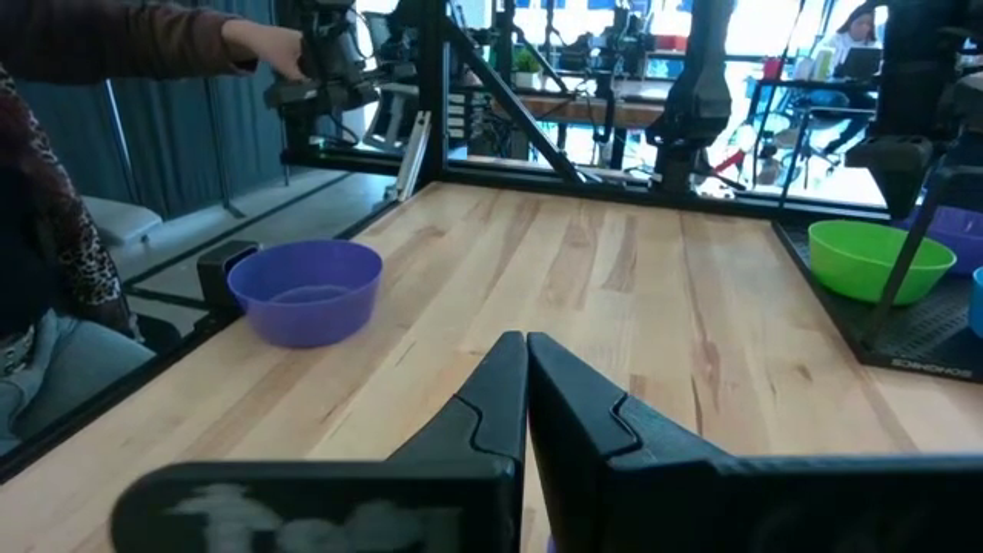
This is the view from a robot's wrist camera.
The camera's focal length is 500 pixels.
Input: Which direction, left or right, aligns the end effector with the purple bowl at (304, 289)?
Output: left
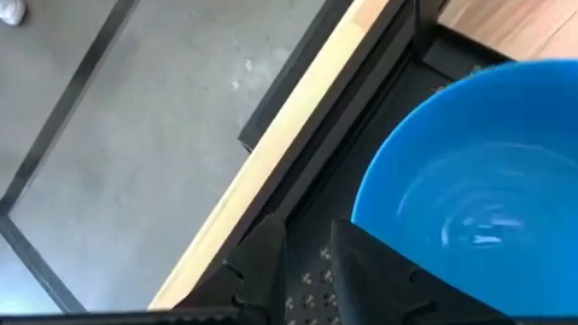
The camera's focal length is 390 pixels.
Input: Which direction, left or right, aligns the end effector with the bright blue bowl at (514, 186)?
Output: right
